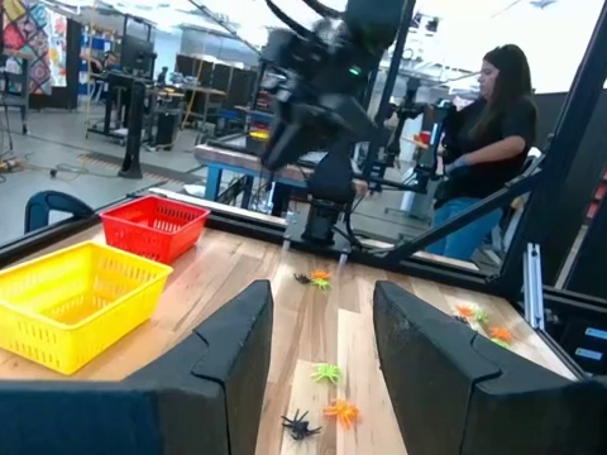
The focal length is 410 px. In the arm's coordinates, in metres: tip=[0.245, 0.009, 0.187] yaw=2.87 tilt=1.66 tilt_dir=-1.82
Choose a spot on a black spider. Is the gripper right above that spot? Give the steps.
Black spider: pixel (297, 425)
Where the gripper would land: below the picture
Offset right in the picture ≈ 0.036 m
Offset up in the picture ≈ 0.191 m
Picture right, in the arm's axes = (cos(yaw), sin(yaw)) = (cos(2.87), sin(2.87)) = (-0.963, 0.268)
Picture up, in the arm's axes = (-sin(yaw), cos(yaw)) = (-0.268, -0.963)
Move = offset right × picture right + offset up × picture up = 0.036 × (-0.963, 0.268) + 0.191 × (-0.268, -0.963) = (-0.086, -0.174) m
Target = tip + move = (0.245, 0.009) + (-0.086, -0.174) = (0.159, -0.165) m
Distance to move = √((-0.086)² + (-0.174)²) = 0.194 m
Lined up (within 0.02 m)? 0.194 ≥ 0.02, so no
